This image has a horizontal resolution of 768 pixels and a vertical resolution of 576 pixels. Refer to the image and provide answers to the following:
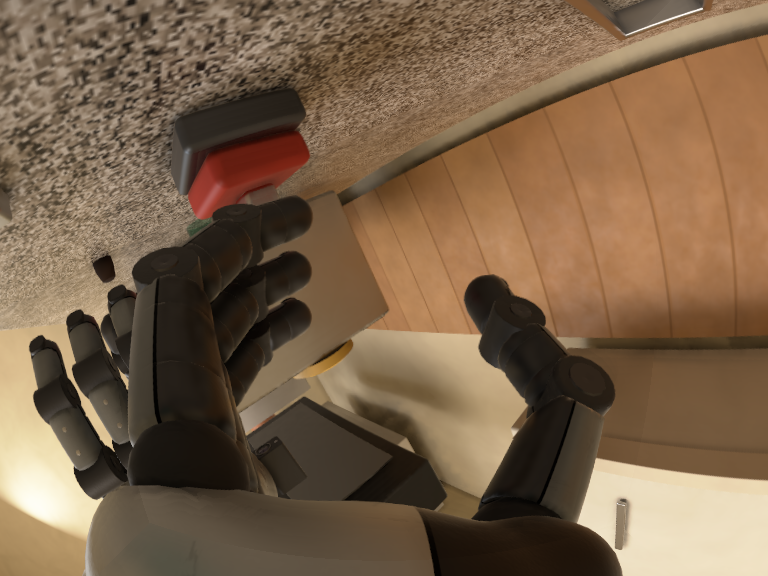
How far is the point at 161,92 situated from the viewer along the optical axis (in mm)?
133

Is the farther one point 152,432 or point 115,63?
point 115,63

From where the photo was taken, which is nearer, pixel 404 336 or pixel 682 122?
pixel 682 122

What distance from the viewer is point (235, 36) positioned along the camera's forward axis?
123 mm

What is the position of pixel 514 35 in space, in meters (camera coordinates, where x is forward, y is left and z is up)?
(0.251, -0.123, 0.238)

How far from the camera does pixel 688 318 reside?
61.1 cm

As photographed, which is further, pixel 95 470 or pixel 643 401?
pixel 643 401

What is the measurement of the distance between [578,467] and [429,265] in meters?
1.205

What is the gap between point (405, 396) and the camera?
2084 mm

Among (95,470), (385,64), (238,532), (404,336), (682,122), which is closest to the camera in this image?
(238,532)

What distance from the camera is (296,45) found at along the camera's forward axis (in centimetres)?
15.8

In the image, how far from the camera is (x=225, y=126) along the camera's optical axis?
181mm

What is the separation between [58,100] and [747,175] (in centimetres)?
91.4

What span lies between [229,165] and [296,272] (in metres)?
0.110

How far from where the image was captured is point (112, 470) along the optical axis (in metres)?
0.091

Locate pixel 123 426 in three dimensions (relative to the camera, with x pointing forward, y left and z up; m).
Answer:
(0.098, 0.098, -0.052)

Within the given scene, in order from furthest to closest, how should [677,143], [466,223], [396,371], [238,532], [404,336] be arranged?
1. [396,371]
2. [404,336]
3. [466,223]
4. [677,143]
5. [238,532]

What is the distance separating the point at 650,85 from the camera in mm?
468

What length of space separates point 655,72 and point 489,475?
205.2 centimetres

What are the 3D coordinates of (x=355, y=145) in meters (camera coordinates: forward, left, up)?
(0.510, 0.044, 0.222)

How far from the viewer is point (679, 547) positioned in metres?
0.452

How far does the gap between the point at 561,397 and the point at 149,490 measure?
0.090 metres

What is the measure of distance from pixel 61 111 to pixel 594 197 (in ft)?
2.908
